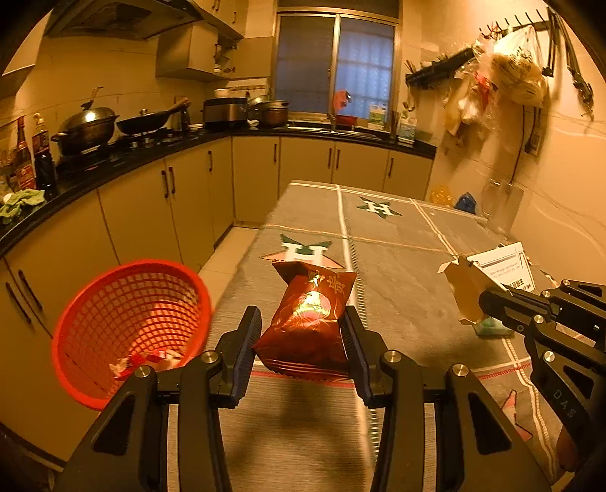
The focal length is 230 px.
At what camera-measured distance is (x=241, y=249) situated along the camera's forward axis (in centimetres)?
156.6

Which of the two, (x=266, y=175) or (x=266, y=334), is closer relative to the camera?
(x=266, y=334)

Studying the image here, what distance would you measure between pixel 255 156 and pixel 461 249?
4.736 feet

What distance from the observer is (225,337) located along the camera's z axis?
0.092 meters

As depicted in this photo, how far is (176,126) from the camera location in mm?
1372

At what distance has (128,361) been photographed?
0.665ft

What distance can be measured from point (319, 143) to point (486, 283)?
147.6cm

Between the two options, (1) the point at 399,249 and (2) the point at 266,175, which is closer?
(1) the point at 399,249

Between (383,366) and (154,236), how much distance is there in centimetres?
102.1

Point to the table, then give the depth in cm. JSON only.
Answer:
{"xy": [379, 235], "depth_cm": 38.3}

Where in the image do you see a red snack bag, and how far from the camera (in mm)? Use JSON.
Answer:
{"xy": [309, 322], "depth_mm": 97}

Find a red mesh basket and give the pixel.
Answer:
(129, 326)

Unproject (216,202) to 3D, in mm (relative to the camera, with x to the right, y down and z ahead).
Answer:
(-549, -322, 1422)

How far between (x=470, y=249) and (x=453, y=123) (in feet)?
3.093

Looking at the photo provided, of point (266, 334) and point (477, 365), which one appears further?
point (477, 365)

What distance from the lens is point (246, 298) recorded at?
0.760ft

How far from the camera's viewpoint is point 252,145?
57.21 inches

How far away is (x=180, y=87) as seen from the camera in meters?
1.317

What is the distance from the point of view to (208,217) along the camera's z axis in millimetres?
1345

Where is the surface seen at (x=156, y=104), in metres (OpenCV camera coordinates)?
(-1.014, -1.034, 1.157)
